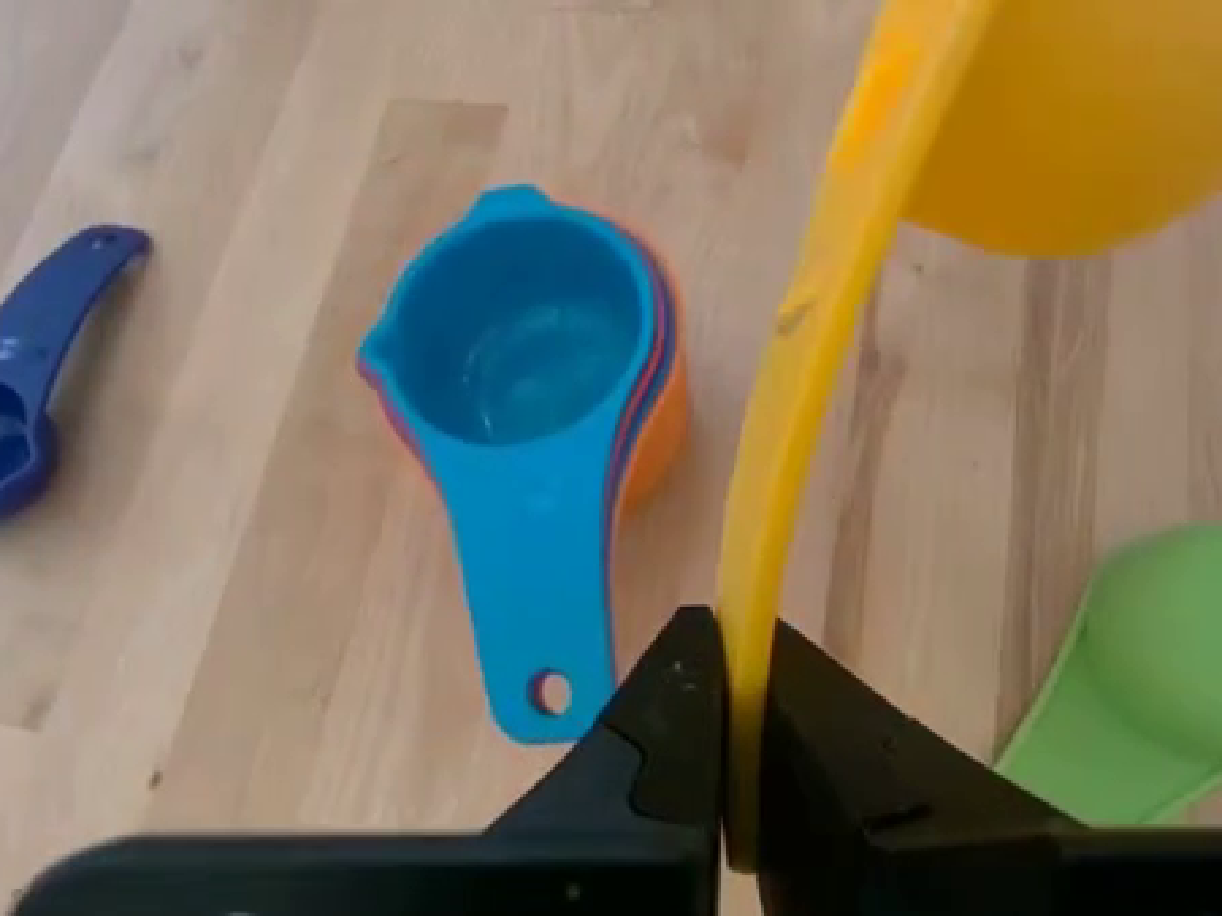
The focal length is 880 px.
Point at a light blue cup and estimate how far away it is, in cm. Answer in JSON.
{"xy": [508, 348], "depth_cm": 25.7}
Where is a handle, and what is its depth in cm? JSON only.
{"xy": [20, 348], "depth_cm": 30.4}
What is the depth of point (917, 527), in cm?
25.4
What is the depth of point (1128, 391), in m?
0.257
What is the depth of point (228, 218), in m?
0.335
